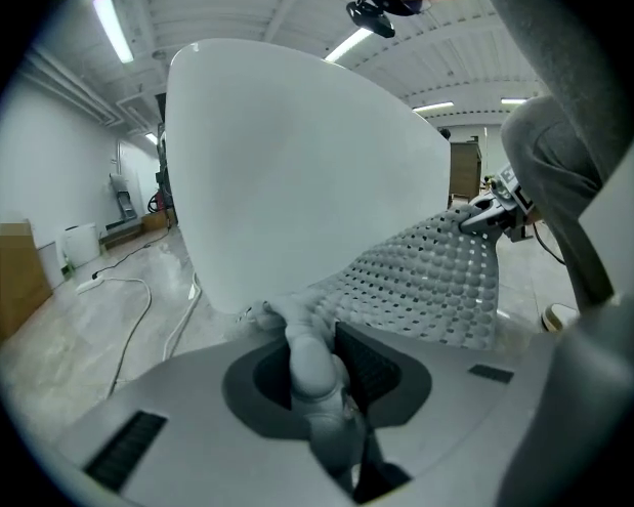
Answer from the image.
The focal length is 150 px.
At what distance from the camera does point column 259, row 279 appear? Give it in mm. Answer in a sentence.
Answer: Point column 259, row 279 lies at roughly 294 mm from the camera.
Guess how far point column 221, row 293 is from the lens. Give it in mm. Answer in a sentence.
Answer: The camera sees point column 221, row 293 at a depth of 280 mm.
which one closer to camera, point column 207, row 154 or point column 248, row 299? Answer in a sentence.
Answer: Looking at point column 207, row 154 and point column 248, row 299, the camera sits closer to point column 207, row 154.
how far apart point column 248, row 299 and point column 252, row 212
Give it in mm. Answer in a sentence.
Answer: The vector from point column 248, row 299 to point column 252, row 212 has a length of 172 mm.
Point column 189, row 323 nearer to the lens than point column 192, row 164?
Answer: No.
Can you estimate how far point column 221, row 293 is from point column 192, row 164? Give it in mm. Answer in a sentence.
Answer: The distance of point column 192, row 164 from point column 221, row 293 is about 240 mm.
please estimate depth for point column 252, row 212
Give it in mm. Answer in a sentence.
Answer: From where the picture was taken, point column 252, row 212 is about 255 mm away.
